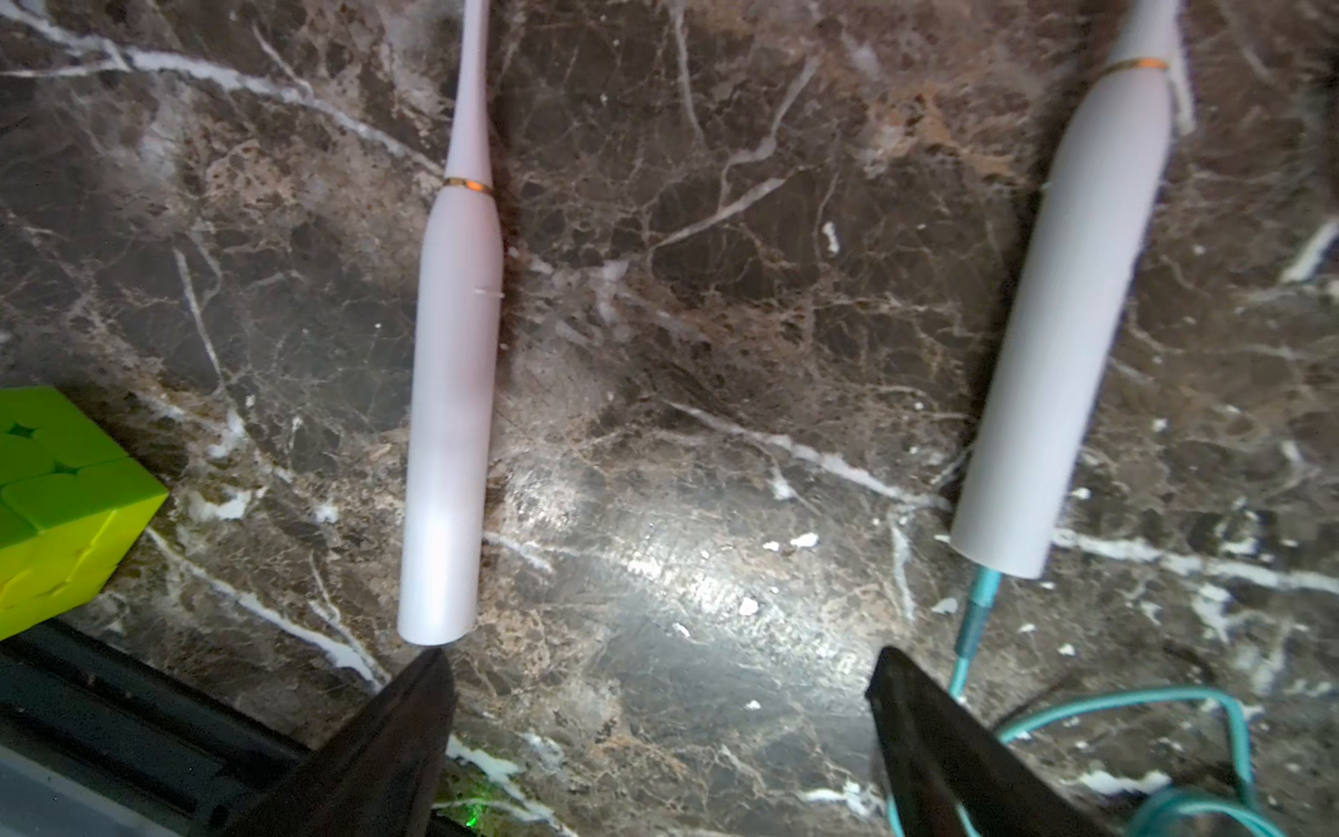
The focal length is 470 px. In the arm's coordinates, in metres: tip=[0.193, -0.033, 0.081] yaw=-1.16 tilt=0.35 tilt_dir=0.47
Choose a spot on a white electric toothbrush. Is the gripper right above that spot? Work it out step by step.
White electric toothbrush: pixel (1062, 341)
Where the gripper would land: (662, 532)
Gap right in the picture ≈ 0.113 m
Gap up in the picture ≈ 0.061 m
Picture right, in the arm's axes = (cos(yaw), sin(yaw)) = (cos(-1.16), sin(-1.16)) = (0.399, -0.917)
Picture up, in the arm's axes = (-sin(yaw), cos(yaw)) = (0.917, 0.399)
Move = gap right * picture right + gap up * picture up = 0.113 * (0.399, -0.917) + 0.061 * (0.917, 0.399) = (0.101, -0.079) m
New position = tip + move = (0.193, -0.033) + (0.101, -0.079) = (0.294, -0.112) m
Distance to move = sqrt(0.101^2 + (-0.079)^2) = 0.128 m
Lined up (within 0.02 m)? 0.128 >= 0.02, so no
